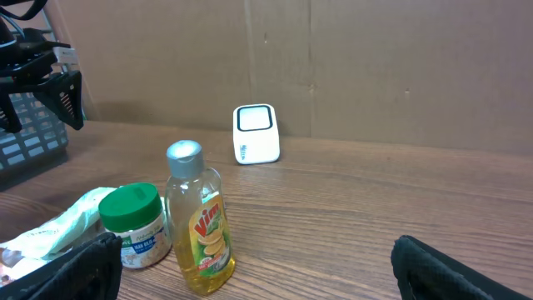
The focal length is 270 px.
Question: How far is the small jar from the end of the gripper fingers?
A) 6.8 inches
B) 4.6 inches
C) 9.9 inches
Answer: C

